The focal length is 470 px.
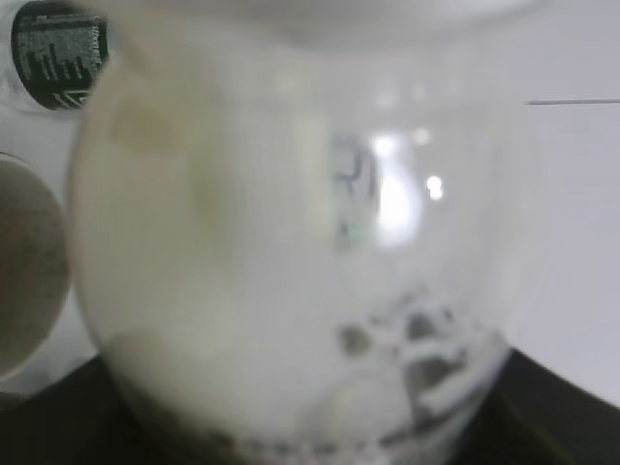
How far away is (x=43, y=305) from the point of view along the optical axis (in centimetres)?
18.5

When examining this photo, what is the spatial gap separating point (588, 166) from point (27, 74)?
1.177ft

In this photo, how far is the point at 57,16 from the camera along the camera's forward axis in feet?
0.77

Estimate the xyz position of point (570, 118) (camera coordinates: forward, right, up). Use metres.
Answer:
(0.349, 0.188, 0.070)

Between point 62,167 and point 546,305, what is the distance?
343 millimetres

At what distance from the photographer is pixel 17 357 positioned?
168mm

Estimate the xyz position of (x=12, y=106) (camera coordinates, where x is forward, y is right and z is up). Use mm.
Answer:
(261, -163, 59)

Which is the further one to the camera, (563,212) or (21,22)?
(563,212)

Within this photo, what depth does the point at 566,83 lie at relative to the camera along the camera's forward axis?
353 millimetres

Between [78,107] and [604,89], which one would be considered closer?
[78,107]

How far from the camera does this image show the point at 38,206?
18.5cm

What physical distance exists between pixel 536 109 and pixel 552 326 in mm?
159

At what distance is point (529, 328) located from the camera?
1.130ft

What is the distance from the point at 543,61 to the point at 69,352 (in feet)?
1.26

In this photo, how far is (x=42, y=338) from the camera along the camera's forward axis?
0.579 feet

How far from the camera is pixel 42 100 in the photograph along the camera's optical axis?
254 millimetres

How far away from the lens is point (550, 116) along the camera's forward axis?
352 mm

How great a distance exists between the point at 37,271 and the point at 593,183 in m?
0.35

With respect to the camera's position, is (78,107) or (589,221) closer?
(78,107)

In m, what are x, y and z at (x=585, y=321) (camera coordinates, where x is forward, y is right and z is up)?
(0.338, 0.193, -0.075)

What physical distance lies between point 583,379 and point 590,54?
23.3cm
